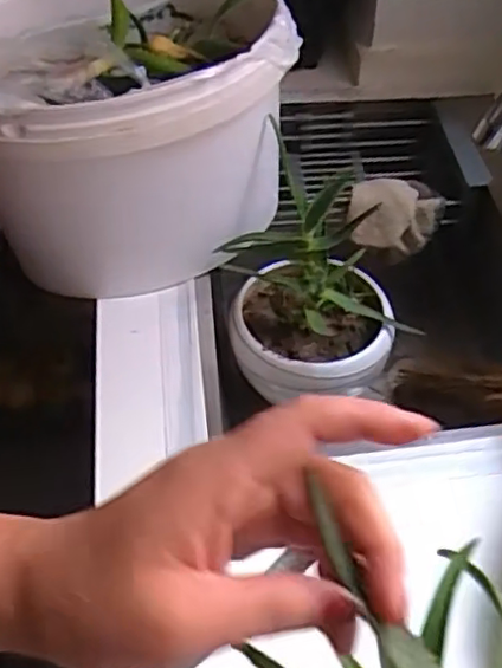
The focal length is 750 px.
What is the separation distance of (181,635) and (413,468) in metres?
0.453

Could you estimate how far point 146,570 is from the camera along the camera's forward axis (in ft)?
0.791

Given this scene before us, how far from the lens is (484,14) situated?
38.86 inches

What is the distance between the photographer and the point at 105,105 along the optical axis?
62.6cm

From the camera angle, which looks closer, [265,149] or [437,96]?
[265,149]

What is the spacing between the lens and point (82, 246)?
74.8 cm

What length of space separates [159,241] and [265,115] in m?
0.160

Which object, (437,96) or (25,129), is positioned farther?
(437,96)

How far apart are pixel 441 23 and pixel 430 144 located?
0.542 feet

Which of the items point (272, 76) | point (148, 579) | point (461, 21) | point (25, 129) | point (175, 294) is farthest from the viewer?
point (461, 21)

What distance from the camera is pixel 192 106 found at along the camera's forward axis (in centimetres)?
64.8

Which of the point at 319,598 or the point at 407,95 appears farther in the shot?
the point at 407,95

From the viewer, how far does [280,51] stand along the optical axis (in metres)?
0.696

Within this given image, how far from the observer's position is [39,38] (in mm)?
706

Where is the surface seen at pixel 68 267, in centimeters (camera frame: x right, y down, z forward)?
(-17.7, -6.6, 77.3)

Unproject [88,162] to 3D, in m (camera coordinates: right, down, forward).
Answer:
(-0.136, -0.147, 0.661)

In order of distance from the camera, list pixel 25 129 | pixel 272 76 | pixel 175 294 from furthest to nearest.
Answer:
1. pixel 175 294
2. pixel 272 76
3. pixel 25 129

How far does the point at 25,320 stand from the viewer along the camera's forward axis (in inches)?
52.45

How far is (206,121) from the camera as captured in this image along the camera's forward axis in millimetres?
660

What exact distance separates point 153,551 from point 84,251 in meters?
0.547

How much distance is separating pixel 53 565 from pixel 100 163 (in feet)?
1.531

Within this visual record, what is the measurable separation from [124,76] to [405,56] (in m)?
0.500

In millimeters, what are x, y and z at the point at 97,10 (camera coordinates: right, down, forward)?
(-147, -317, 752)
